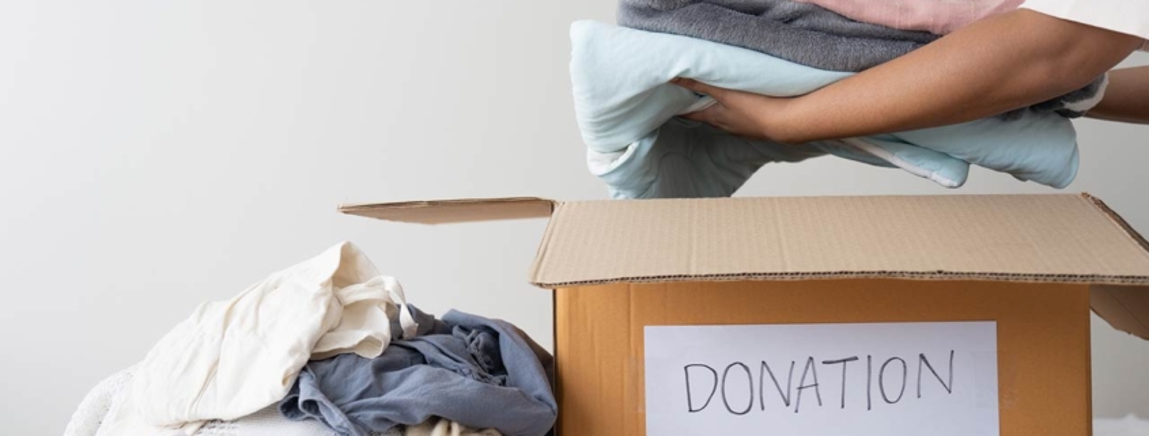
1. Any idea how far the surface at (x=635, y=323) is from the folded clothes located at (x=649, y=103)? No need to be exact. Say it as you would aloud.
twenty-two centimetres
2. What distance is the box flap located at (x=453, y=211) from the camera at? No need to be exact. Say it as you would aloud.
one hundred forty-one centimetres
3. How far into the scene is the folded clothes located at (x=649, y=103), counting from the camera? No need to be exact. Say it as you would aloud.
one hundred forty-four centimetres
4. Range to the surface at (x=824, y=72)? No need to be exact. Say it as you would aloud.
one hundred forty centimetres
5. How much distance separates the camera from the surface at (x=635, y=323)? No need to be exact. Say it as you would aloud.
one hundred thirty-two centimetres
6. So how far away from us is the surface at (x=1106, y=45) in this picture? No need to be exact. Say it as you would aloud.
one hundred twenty-six centimetres
